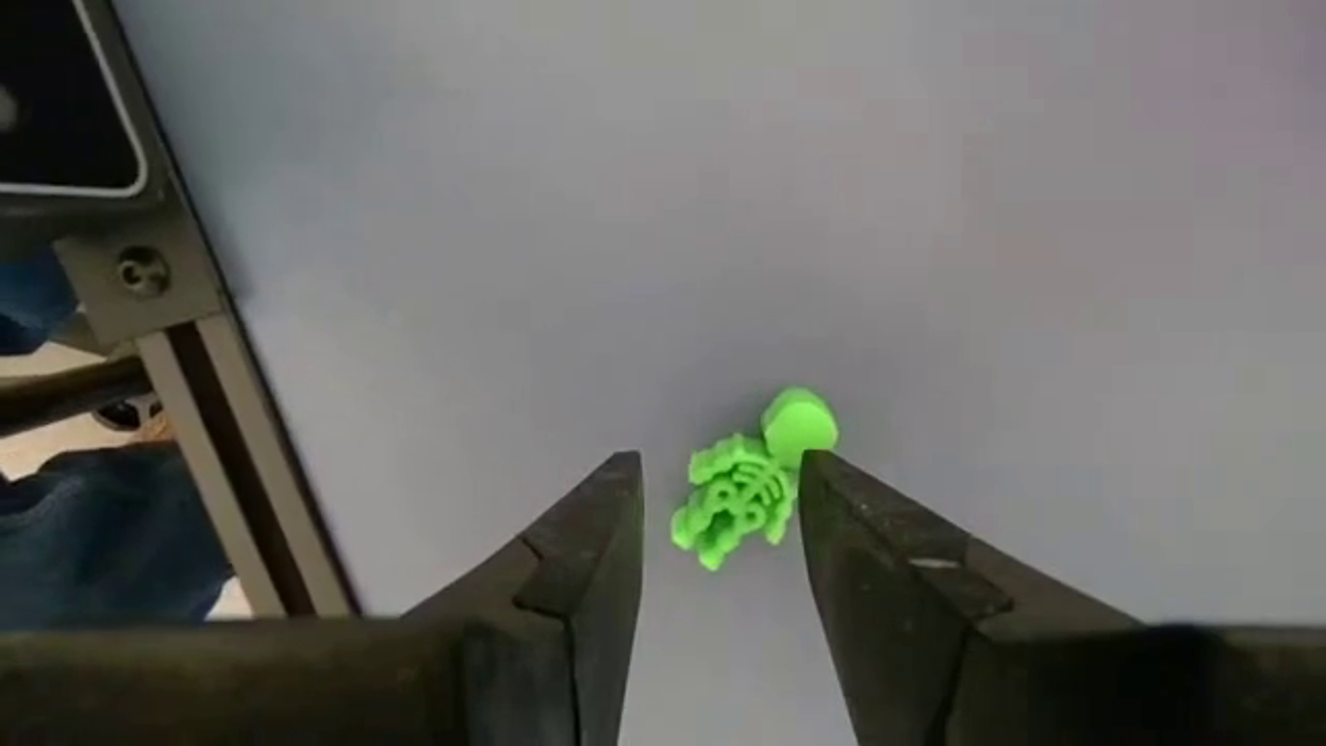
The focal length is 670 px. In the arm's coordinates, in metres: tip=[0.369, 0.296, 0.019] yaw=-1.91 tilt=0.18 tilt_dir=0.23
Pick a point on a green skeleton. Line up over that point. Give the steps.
Green skeleton: pixel (742, 483)
Going straight down, the gripper lands at: (723, 469)
Error right in the picture ~ 0.004 m
Error up in the picture ~ -0.003 m
Picture right, in the arm's axes = (cos(yaw), sin(yaw)) = (cos(-1.91), sin(-1.91)) = (-0.333, -0.943)
Picture up, in the arm's axes = (-sin(yaw), cos(yaw)) = (0.943, -0.333)
Move = error right * picture right + error up * picture up = 0.004 * (-0.333, -0.943) + (-0.003) * (0.943, -0.333) = (-0.004, -0.003) m
New position = tip + move = (0.369, 0.296) + (-0.004, -0.003) = (0.365, 0.293) m
Distance to move = sqrt((-0.004)**2 + (-0.003)**2) = 0.005 m
Lined up before moving (within 0.02 m)? 0.005 < 0.02, so yes
